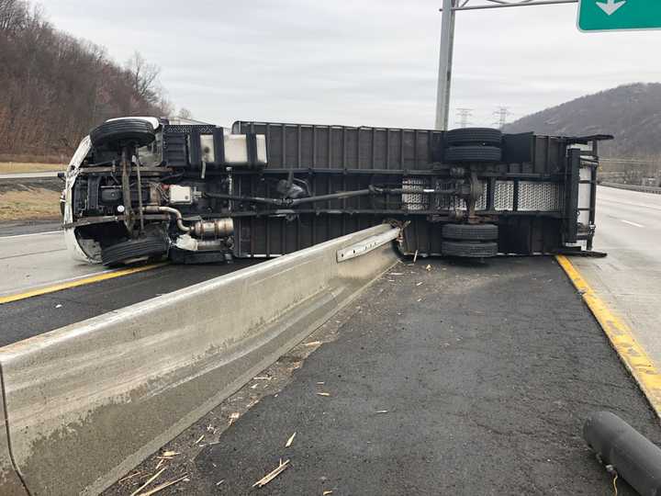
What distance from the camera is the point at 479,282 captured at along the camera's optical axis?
834 cm

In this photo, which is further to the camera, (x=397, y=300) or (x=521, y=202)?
(x=521, y=202)

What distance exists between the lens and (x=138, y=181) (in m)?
8.20

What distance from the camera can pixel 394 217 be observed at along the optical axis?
10266 millimetres

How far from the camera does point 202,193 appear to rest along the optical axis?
362 inches

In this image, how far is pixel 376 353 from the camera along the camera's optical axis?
5012mm

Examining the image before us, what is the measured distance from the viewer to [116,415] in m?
2.93

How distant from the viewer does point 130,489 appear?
2.81m

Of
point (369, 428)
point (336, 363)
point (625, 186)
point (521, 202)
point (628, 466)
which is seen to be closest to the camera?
point (628, 466)

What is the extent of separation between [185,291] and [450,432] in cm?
191

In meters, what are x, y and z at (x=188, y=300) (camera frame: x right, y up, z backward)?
(-0.92, -0.34, -3.74)

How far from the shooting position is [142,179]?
8.62 m

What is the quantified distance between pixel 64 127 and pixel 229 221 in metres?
74.2

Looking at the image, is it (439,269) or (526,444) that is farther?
(439,269)

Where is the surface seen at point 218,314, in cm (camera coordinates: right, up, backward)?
(-80, -47, -410)

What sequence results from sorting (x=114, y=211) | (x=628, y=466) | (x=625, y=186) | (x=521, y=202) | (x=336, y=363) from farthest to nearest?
(x=625, y=186) > (x=521, y=202) > (x=114, y=211) > (x=336, y=363) > (x=628, y=466)

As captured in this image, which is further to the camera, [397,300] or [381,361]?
[397,300]

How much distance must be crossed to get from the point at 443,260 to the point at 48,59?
3274 inches

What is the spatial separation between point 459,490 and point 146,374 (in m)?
1.78

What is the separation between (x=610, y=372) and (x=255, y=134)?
20.8 feet

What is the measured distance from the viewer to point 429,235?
10.5 meters

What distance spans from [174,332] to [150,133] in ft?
17.2

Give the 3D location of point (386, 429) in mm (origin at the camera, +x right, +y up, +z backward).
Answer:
(340, -1108, -3512)
